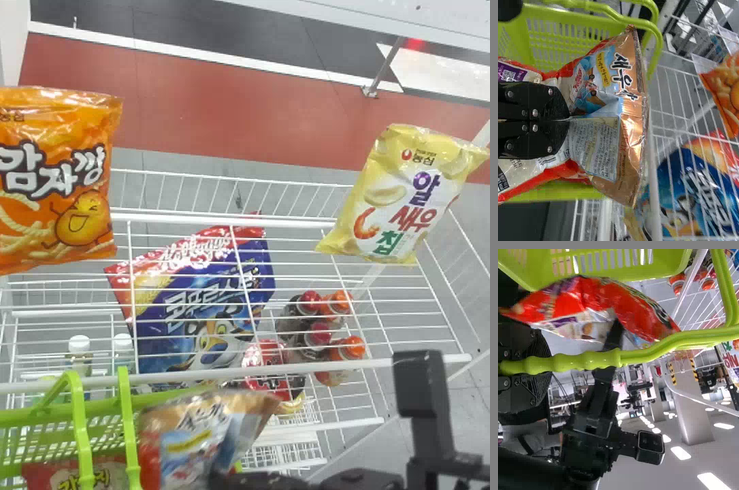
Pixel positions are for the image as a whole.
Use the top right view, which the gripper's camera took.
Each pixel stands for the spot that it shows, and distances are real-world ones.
point (513, 97) to point (699, 163) straight line:
12.7 inches
closer: point (650, 159) or point (735, 98):
point (650, 159)
point (650, 159) to point (627, 211) straight line:
9.5 inches
depth reading for point (513, 97):
4.5 inches
point (643, 194) vs point (699, 163) nearer:
point (699, 163)
farther from lens, point (627, 211) or point (724, 74):
point (627, 211)
